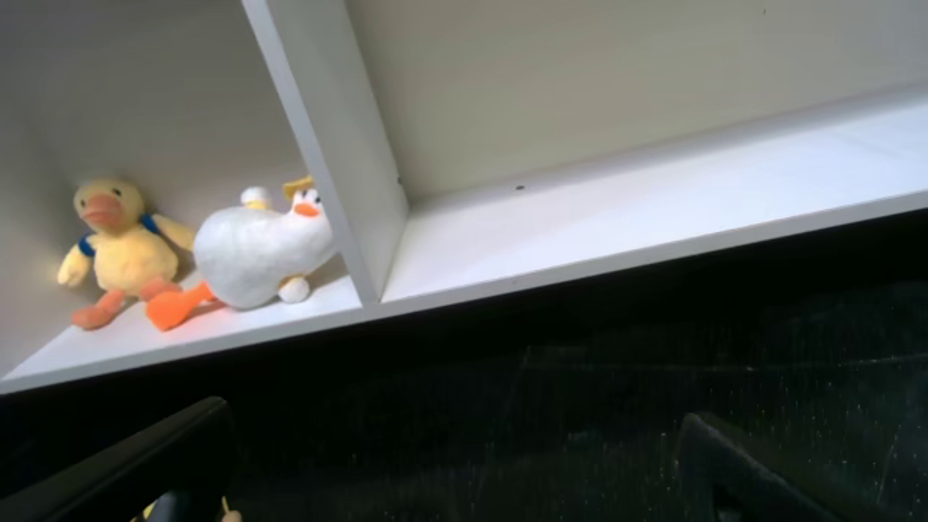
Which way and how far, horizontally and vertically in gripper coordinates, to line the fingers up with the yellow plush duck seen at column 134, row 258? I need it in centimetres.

left by 29.3 centimeters, down by 11.7 centimeters

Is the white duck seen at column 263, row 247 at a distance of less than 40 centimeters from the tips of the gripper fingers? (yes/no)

yes

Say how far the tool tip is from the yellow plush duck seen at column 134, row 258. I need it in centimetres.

42.8 centimeters

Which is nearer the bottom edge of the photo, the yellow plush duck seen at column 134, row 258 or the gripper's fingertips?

the gripper's fingertips

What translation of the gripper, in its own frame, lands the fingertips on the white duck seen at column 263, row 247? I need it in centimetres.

left by 14.5 centimeters, down by 7.4 centimeters, forward by 22.5 centimeters

